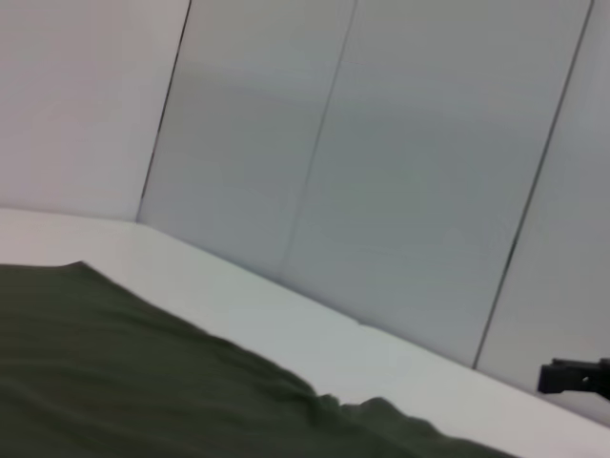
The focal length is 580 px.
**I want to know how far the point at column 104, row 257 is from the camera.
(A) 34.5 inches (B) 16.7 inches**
A

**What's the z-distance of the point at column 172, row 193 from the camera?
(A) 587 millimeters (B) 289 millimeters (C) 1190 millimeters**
C

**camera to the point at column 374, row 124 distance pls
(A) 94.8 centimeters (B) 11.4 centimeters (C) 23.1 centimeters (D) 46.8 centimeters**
A

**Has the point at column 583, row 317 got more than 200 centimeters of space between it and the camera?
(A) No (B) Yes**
A

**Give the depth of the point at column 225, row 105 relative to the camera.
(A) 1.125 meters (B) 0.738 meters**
A

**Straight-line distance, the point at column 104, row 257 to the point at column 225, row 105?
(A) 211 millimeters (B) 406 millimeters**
B

